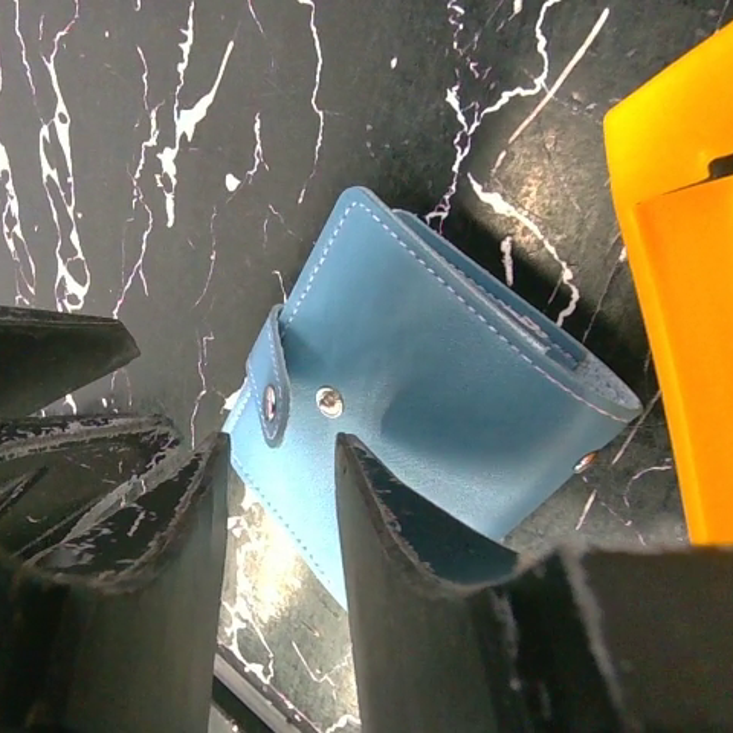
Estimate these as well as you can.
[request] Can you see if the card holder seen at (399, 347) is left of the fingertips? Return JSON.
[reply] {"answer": false}
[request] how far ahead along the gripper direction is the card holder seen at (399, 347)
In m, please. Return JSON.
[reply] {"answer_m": 0.012}
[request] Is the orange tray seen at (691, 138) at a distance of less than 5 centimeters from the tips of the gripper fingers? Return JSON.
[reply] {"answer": false}
